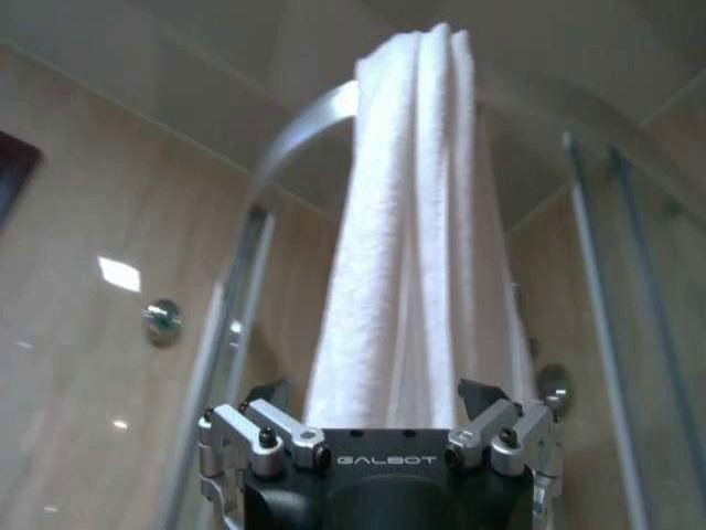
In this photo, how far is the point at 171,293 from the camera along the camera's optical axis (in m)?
0.989

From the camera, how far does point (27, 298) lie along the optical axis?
0.872 meters

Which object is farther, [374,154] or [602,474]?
[602,474]

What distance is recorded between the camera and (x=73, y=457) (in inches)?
31.56

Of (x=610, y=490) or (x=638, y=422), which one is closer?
(x=638, y=422)

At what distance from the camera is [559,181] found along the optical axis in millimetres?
1093

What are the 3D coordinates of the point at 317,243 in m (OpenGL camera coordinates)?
(-0.127, 0.069, -1.219)

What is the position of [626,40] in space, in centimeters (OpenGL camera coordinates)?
(61.3, 38.8, -80.2)

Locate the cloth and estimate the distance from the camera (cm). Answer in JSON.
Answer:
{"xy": [414, 220], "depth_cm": 34.8}

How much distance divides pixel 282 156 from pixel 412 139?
32.2 centimetres

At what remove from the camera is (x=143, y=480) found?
32.64 inches

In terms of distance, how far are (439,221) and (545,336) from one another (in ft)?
2.765

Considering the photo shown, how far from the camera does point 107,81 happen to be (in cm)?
100.0

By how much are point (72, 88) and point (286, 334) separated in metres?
0.822

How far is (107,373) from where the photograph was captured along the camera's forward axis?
2.891 ft

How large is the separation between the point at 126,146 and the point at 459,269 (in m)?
1.121

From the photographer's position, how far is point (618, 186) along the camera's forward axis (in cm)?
52.9
